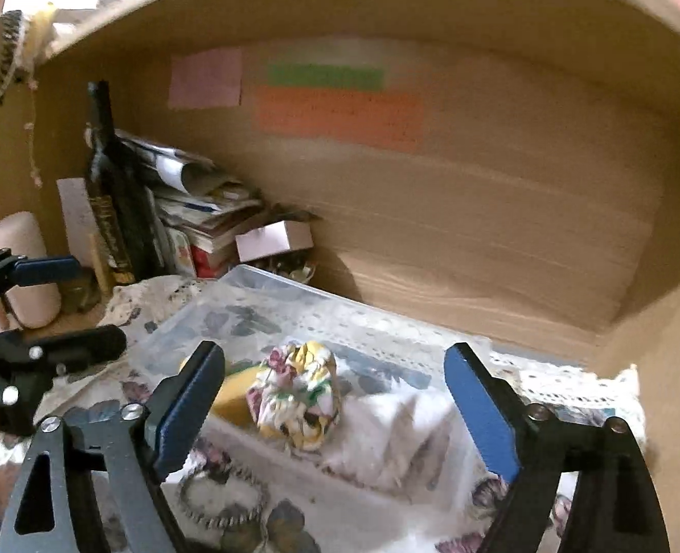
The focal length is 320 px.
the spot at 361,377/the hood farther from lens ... Not found.
